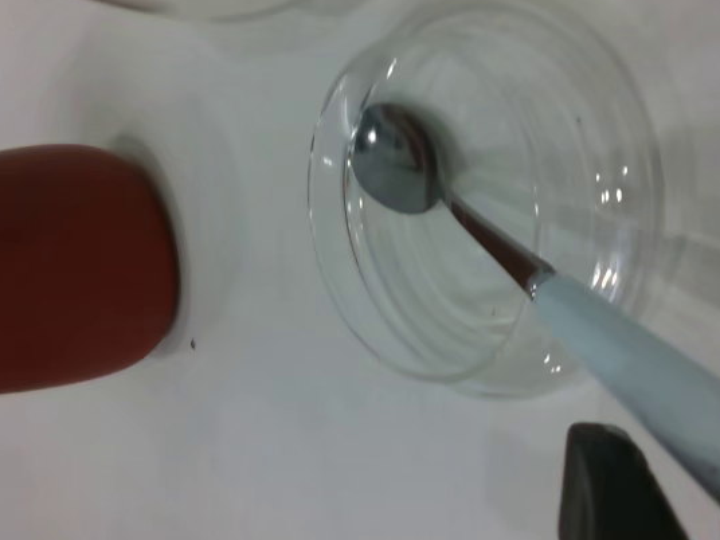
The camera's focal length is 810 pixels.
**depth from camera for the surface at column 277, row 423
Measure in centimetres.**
28.2

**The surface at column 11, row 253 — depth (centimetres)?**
27.7

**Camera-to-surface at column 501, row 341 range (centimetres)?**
19.3

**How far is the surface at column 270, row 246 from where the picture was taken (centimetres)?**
26.5

